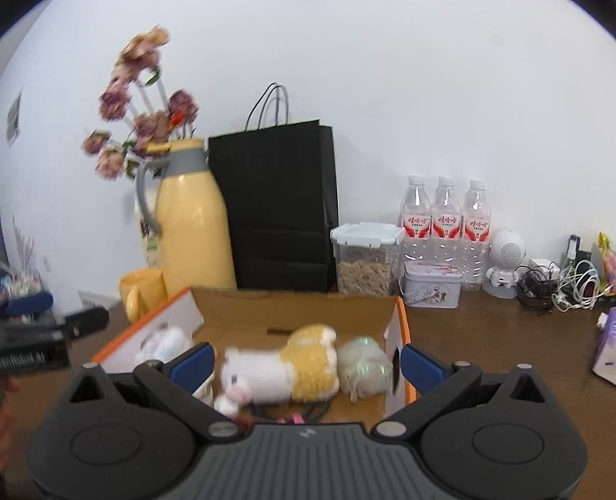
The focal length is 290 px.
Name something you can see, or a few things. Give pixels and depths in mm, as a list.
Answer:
- white tissue pack (165, 342): 304 mm
- yellow-and-white plush toy (284, 369): 258 mm
- pale shiny roll (364, 365): 273 mm
- tin (431, 284): 470 mm

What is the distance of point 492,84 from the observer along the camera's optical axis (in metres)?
0.40

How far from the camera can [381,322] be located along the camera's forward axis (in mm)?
392

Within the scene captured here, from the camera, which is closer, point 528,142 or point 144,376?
point 144,376

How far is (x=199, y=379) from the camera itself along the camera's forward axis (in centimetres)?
11.3

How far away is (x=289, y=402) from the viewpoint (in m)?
0.28

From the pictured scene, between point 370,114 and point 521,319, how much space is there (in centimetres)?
49.7

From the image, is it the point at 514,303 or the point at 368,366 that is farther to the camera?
the point at 514,303

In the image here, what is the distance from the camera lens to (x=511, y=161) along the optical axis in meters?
0.46

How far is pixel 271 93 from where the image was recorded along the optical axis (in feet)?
1.79

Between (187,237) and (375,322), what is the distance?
0.33 m

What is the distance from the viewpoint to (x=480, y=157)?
1.561ft

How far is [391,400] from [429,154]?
1.569 ft

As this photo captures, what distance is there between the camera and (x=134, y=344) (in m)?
0.31

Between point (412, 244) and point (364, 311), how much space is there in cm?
22.2

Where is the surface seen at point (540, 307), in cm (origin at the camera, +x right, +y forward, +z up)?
(46.7, 43.4, -6.0)

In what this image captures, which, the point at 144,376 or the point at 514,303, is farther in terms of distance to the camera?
the point at 514,303

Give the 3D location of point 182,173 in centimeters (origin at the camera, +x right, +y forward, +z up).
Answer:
(-21.1, 42.6, 17.5)
